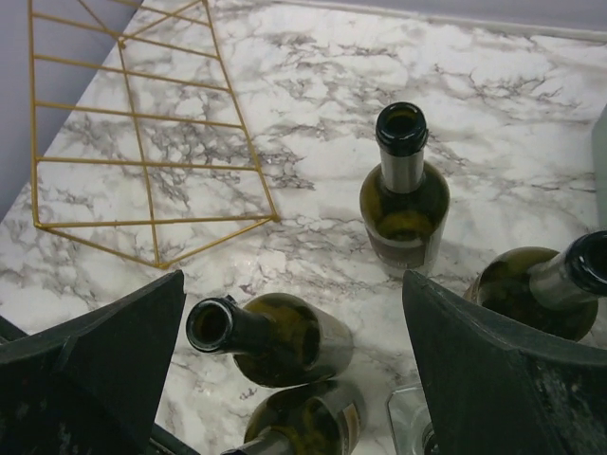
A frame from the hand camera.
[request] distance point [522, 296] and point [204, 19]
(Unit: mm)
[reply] Point [522, 296] and point [204, 19] are 748 mm apart.
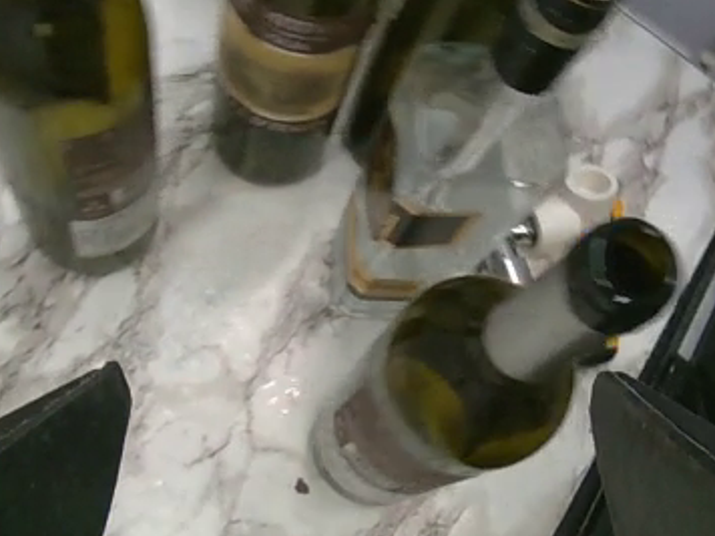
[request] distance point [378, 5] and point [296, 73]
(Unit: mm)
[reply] Point [378, 5] and point [296, 73] are 51 mm apart.
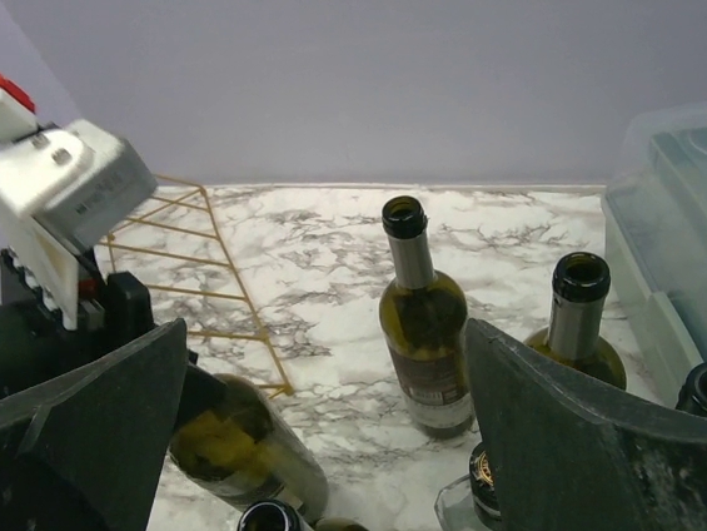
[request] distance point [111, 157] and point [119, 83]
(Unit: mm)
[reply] Point [111, 157] and point [119, 83] are 809 mm apart.
